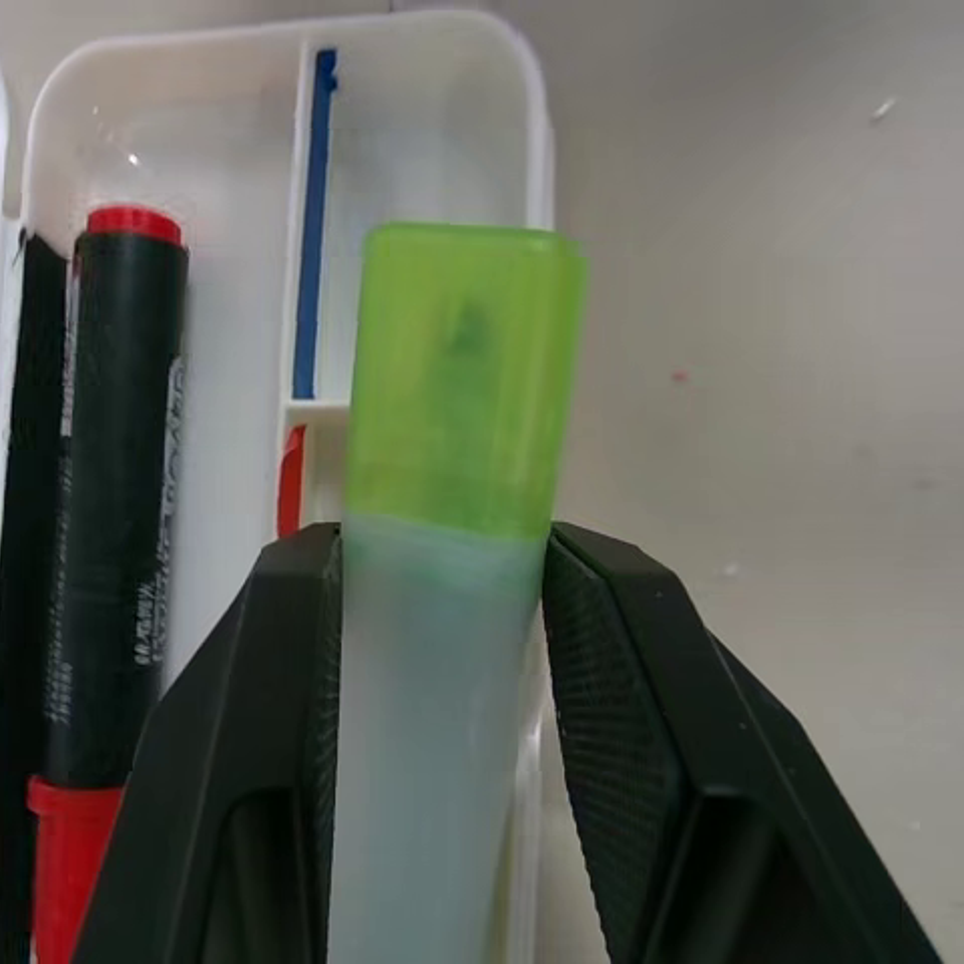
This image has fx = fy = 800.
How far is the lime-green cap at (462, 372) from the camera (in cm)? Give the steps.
Physical size ≈ 3.5 cm
Edges: (446, 526), (479, 228)
Size in the image = √((479 − 446)² + (526 − 228)²) = 300 px
Distance = focal length × physical size / size in the image = 800 × 3.5 / 300 = 9.3 cm
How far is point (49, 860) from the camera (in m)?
0.125
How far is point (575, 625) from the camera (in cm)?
8.6
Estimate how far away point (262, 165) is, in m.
0.143
